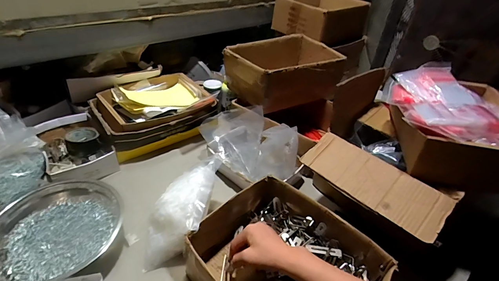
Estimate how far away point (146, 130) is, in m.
0.840
